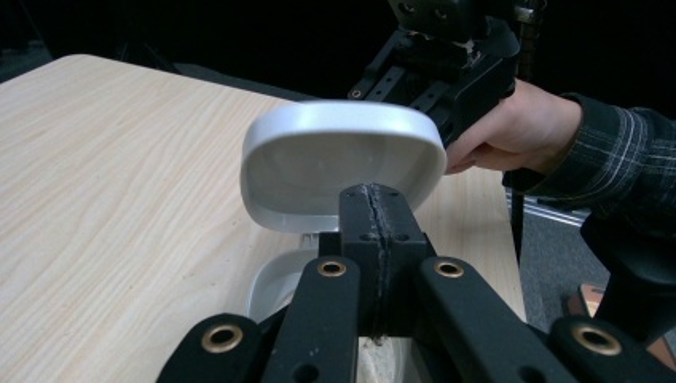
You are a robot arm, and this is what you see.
**In terms of distance from the camera, does point 77,61 exceed point 625,114? Return a boolean.**
true

**please estimate depth for point 458,82**
170mm

**Compare the depth of point 600,272 and point 37,305. Which is farther?**
point 600,272

**Point 534,211 is how far from the camera?**
1324mm

**Depth reading at point 472,192?**
367mm

**What is the true 3D distance from point 77,61 to point 600,272?**
1489mm

